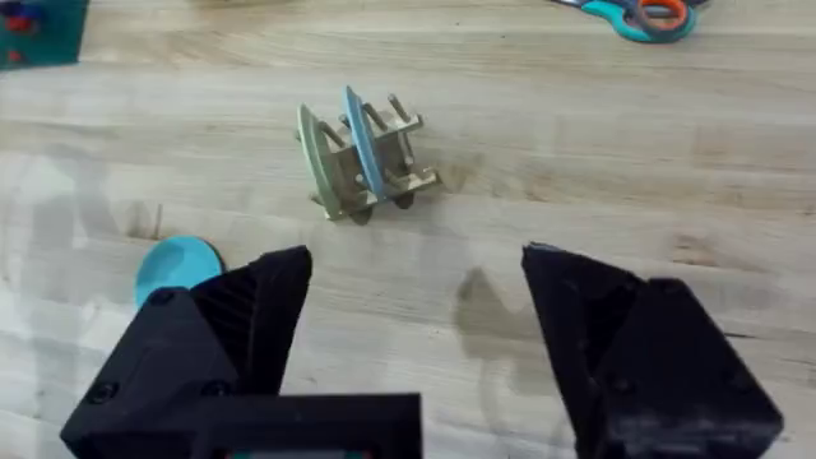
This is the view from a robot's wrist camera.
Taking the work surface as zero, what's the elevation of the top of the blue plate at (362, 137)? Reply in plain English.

Measured up from the work surface, the highest point of the blue plate at (362, 137) is at 4.5 inches.

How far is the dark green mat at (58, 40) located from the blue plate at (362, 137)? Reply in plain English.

The real-world distance between the dark green mat at (58, 40) and the blue plate at (362, 137) is approximately 21.8 inches.

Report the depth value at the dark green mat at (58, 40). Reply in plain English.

Relative to the camera, the dark green mat at (58, 40) sits at a depth of 25.8 inches.

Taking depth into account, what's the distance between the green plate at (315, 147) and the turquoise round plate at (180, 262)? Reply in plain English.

The 3D distance between the green plate at (315, 147) and the turquoise round plate at (180, 262) comes to 9.9 inches.

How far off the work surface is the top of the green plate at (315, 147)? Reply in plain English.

The top of the green plate at (315, 147) is 4.6 inches above the work surface.

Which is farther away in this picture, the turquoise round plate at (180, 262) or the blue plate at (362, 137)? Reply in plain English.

Between the turquoise round plate at (180, 262) and the blue plate at (362, 137), the more distant from the lens is the turquoise round plate.

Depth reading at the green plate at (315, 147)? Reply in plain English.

Along the camera's viewing axis, the green plate at (315, 147) is 16.3 inches out.

